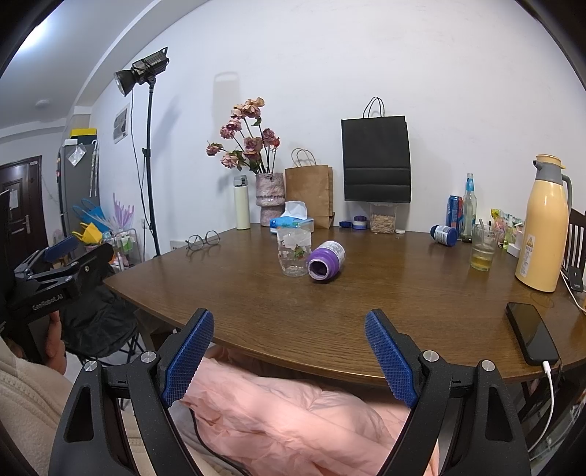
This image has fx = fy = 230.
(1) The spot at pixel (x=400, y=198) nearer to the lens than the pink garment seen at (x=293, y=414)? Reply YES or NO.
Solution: NO
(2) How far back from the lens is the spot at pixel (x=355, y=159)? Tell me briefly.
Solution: About 77.3 centimetres from the camera.
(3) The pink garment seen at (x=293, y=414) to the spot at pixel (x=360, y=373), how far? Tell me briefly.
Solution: 8.5 centimetres
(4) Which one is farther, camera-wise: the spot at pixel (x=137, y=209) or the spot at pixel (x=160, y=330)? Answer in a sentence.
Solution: The spot at pixel (x=137, y=209) lies farther out.
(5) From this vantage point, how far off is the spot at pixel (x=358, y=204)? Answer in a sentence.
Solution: It's roughly 93.6 centimetres from the lens.
